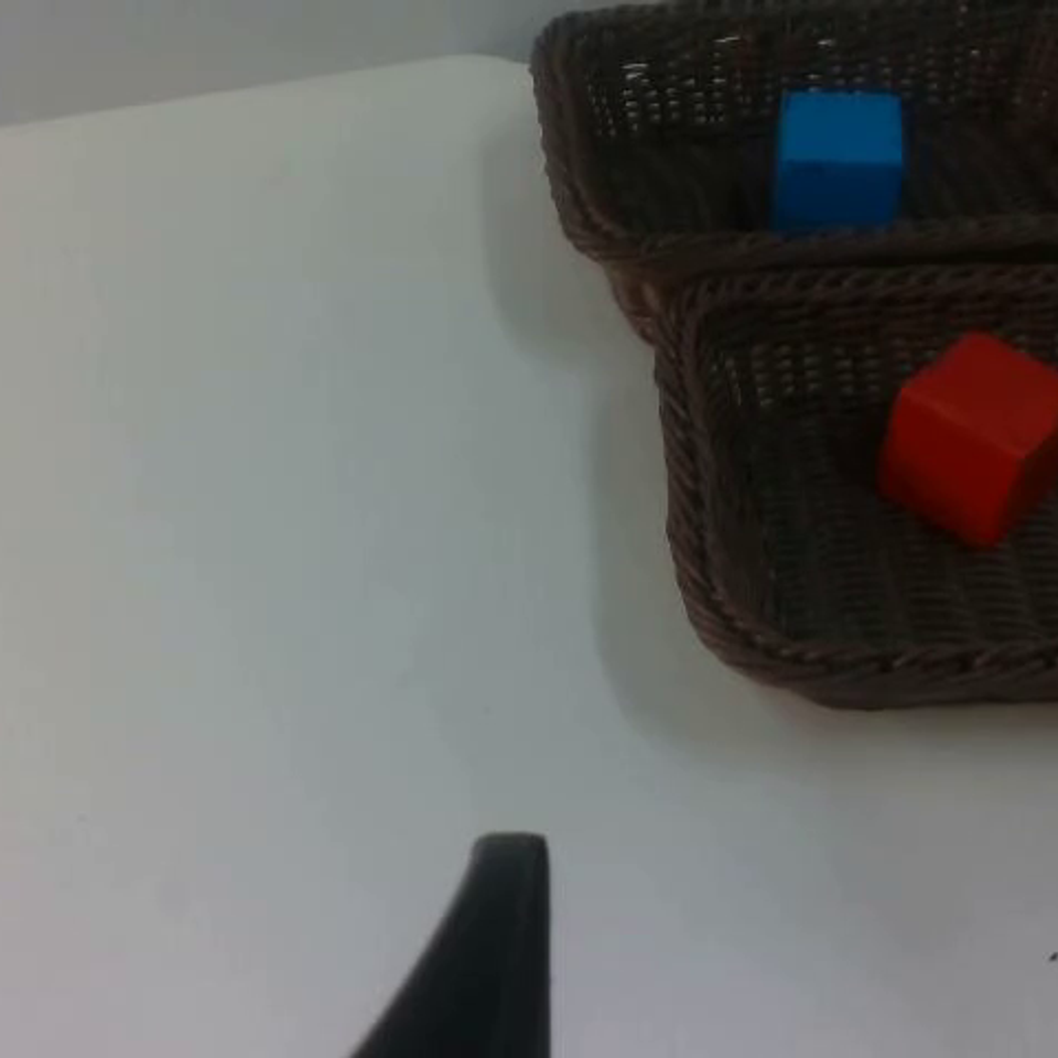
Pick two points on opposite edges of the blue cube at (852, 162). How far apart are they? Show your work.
True span ≈ 5.2 cm
Edges: (774, 162), (902, 162)
Span in the image = 902 − 774 = 128 px
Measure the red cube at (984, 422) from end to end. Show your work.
True span ≈ 6.7 cm
Edges: (928, 518), (1026, 353)
Span in the image = √((1026 − 928)² + (518 − 353)²) = 192 px
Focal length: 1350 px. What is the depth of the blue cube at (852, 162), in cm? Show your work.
Distance from the camera = focal length × true span / span in the image = 1350 × 5.2 / 128 = 54.8 cm
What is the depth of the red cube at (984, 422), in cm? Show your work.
Distance from the camera = focal length × true span / span in the image = 1350 × 6.7 / 192 = 47.1 cm
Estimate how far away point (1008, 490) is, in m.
0.47
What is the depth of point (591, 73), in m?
0.64
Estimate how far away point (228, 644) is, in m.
0.49
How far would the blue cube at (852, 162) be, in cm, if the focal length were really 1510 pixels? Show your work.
Distance from the camera = focal length × true span / span in the image = 1510 × 5.2 / 128 = 61.3 cm
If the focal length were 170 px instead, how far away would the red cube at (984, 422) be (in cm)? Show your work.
Distance from the camera = focal length × true span / span in the image = 170 × 6.7 / 192 = 5.9 cm
